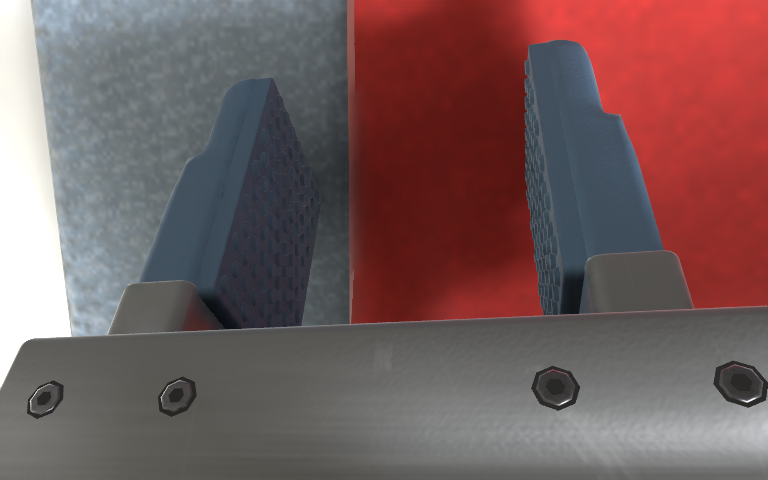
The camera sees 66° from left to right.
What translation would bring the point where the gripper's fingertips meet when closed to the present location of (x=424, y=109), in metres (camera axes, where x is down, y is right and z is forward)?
(-0.006, 0.003, 0.004)

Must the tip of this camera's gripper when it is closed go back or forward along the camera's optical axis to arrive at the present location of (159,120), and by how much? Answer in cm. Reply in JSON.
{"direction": "forward", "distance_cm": 2.2}

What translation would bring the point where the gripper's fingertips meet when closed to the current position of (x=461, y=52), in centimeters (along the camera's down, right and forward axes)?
(-1.8, 1.2, 0.3)

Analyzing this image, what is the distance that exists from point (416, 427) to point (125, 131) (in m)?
0.13

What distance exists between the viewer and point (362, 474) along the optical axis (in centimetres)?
6.0

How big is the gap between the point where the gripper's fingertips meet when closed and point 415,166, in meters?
0.009

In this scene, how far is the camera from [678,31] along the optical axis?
126mm

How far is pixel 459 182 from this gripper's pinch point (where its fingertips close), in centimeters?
1.9

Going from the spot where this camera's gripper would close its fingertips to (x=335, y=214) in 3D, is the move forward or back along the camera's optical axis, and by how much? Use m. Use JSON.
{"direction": "forward", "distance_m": 0.021}

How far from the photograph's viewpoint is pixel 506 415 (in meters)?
0.06

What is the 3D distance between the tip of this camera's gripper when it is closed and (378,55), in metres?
0.02

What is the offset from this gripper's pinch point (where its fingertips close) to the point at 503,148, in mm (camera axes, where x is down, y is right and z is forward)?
(2, 22, 8)

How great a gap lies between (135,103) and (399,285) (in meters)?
0.08

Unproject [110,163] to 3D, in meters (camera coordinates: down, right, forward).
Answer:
(-0.020, -0.073, 0.156)

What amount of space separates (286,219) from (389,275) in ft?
0.10

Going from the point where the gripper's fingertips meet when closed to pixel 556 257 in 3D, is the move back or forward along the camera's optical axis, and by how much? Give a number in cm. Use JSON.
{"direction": "back", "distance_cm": 4.3}

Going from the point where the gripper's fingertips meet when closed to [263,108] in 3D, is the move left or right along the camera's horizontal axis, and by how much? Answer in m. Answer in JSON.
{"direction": "left", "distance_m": 0.029}

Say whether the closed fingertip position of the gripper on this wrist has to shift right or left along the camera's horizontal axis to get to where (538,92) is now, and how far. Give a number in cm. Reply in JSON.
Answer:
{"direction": "right", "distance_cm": 2.1}

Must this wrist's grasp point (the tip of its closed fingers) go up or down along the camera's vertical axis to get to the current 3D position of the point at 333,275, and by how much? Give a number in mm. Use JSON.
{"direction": "down", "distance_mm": 33}

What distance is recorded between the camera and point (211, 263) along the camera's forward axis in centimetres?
9.1
